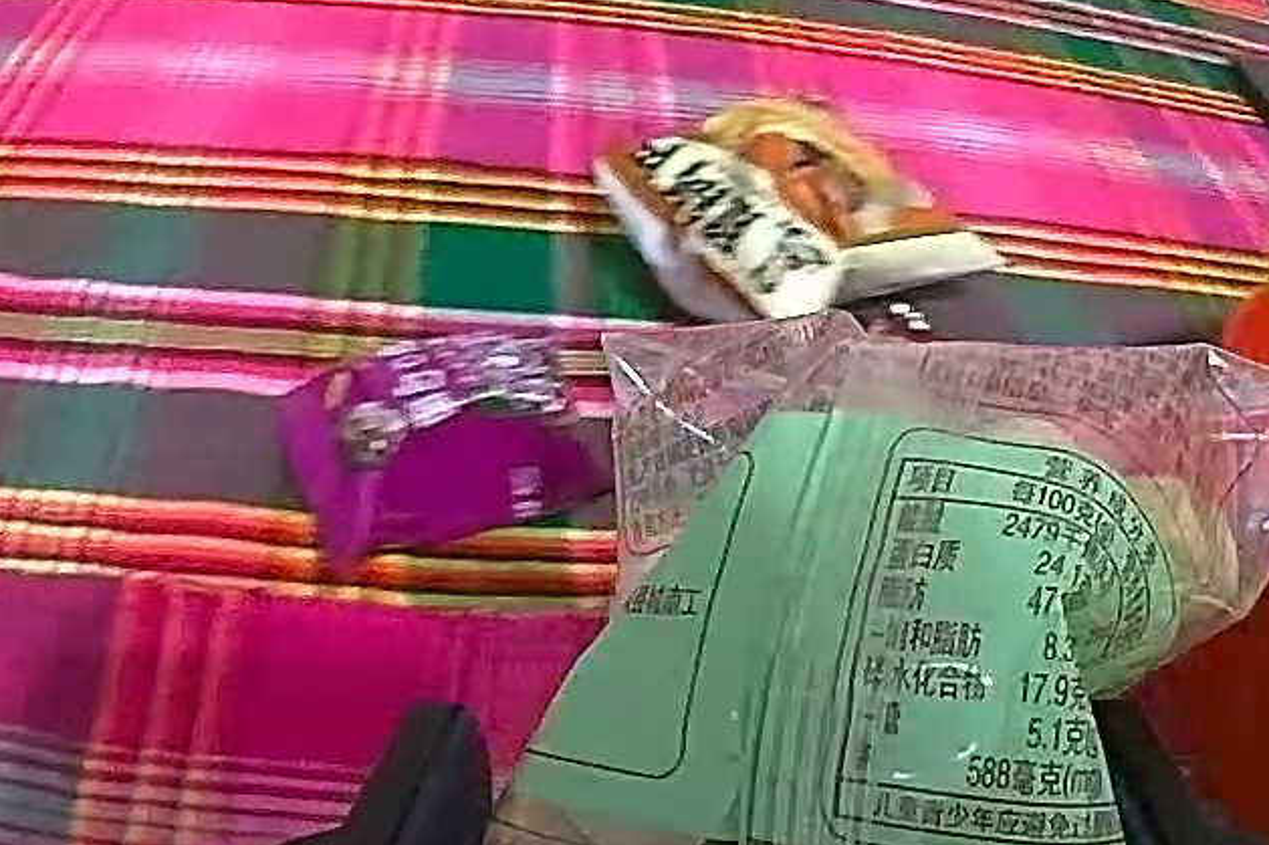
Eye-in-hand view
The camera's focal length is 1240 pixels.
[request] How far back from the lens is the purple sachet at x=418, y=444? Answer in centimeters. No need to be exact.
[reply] 24
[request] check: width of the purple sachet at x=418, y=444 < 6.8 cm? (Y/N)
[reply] Y
